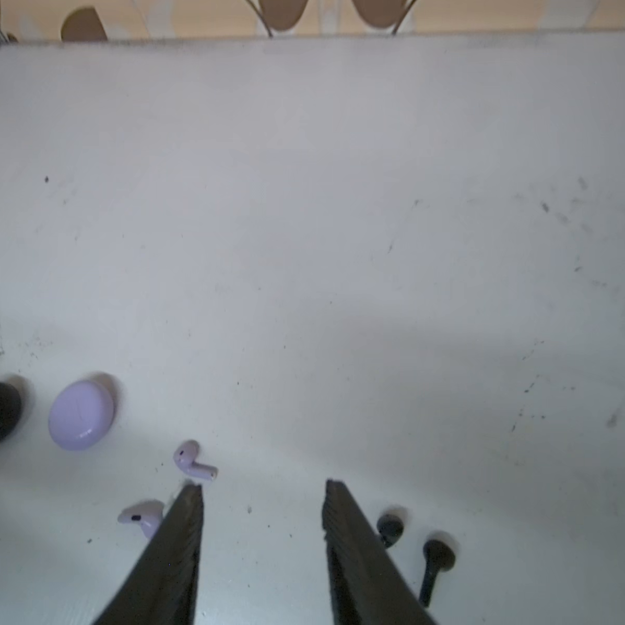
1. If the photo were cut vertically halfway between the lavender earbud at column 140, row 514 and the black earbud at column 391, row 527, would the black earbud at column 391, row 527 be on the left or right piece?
right
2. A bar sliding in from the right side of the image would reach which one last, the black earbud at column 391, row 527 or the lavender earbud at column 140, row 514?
the lavender earbud
